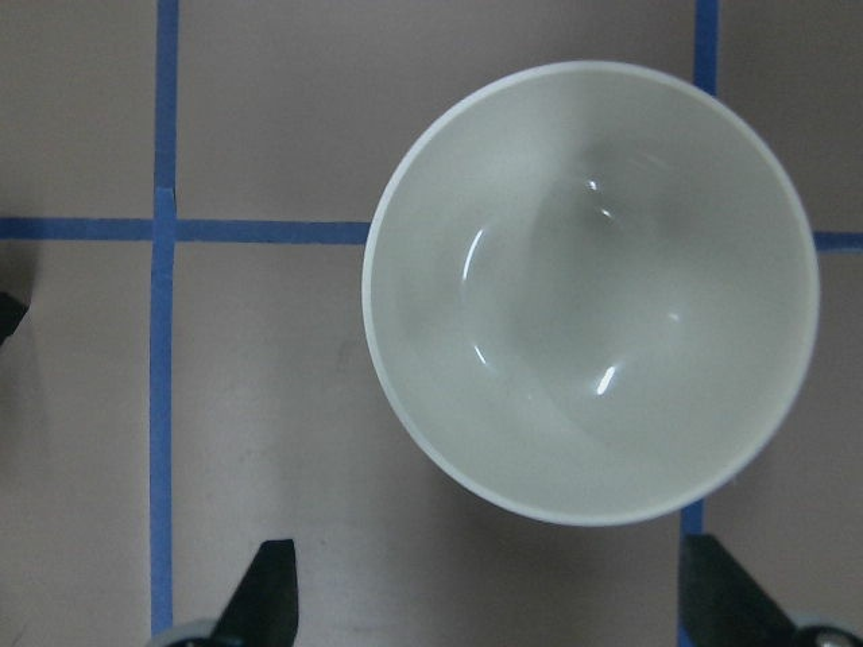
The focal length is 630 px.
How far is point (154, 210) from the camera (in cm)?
27.6
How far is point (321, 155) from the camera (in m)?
0.275
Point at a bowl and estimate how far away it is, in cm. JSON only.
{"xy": [591, 266], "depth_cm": 27.1}
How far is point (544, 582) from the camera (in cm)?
28.7
